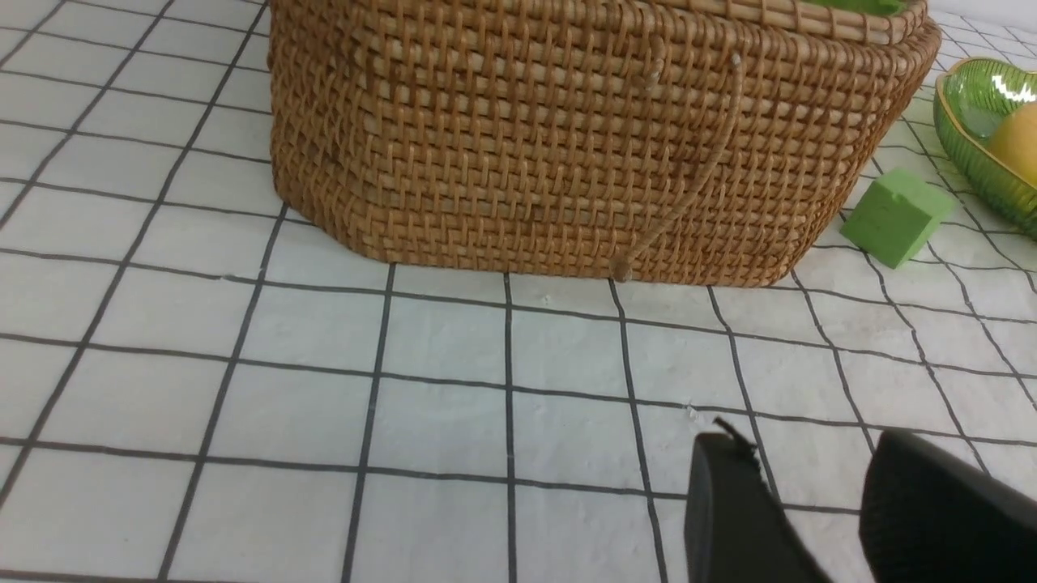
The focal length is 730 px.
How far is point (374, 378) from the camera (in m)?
0.265
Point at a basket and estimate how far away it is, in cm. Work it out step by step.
Position in the image: (585, 138)
Opposite edges: (271, 142), (877, 142)
Size in the image = 877 - 271 = 606 px
Physical size ≈ 25.3 cm
Depth = focal length × physical size / size in the image = 730 × 25.3 / 606 = 30.5 cm
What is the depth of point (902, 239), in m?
0.382
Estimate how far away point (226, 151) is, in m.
0.339
